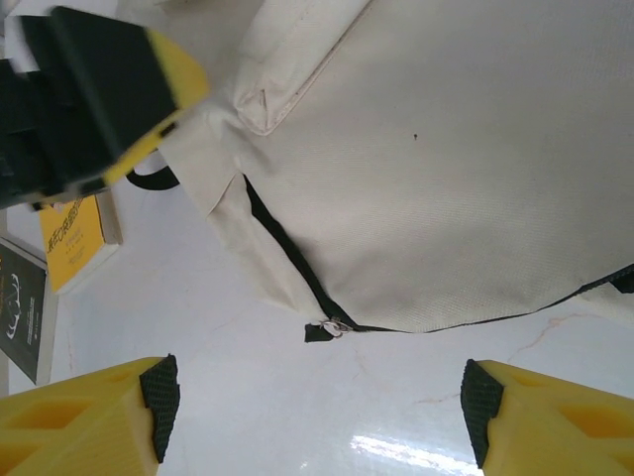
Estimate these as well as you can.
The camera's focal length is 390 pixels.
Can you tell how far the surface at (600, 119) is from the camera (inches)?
6.1 inches or so.
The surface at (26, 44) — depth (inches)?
Maybe 5.8 inches.
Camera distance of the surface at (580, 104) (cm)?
Close to 15.9 centimetres.
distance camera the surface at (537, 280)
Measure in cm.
Around 16.2 centimetres.
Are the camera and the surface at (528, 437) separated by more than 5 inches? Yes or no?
no
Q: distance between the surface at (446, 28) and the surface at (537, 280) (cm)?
Straight line: 12.1 centimetres.
